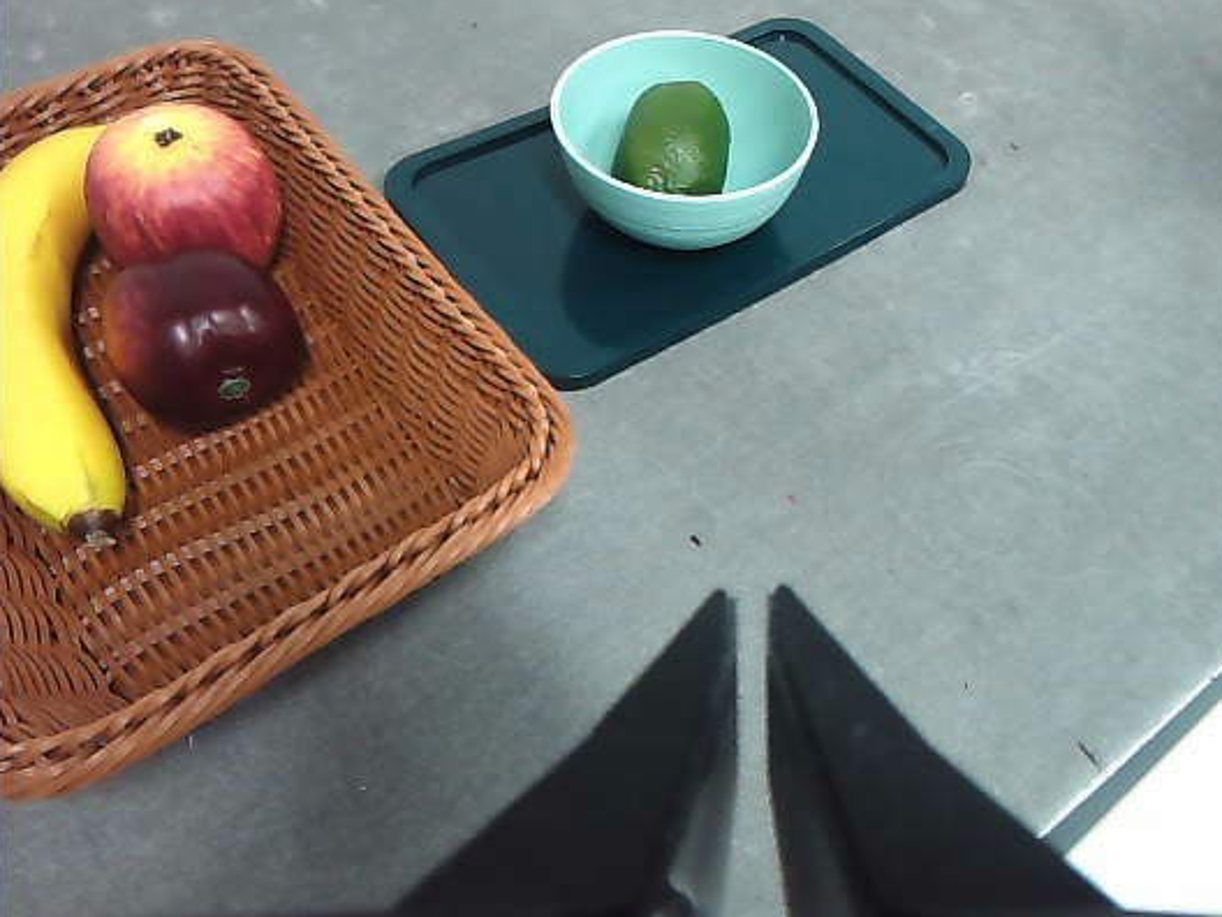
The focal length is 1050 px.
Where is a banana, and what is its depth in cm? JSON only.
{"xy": [38, 355], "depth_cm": 37.2}
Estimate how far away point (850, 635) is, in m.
0.382
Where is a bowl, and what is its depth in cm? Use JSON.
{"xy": [771, 193], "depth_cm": 46.0}
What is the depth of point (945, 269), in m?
0.505
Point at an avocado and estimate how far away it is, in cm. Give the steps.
Location: (672, 135)
Opposite edges: (621, 137), (730, 137)
Apparent size = 730 - 621 = 109 px
Physical size ~ 5.0 cm
Depth = focal length * physical size / apparent size = 1050 * 5.0 / 109 = 48.2 cm
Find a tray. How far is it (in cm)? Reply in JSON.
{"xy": [875, 158], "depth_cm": 54.5}
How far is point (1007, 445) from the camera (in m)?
0.442
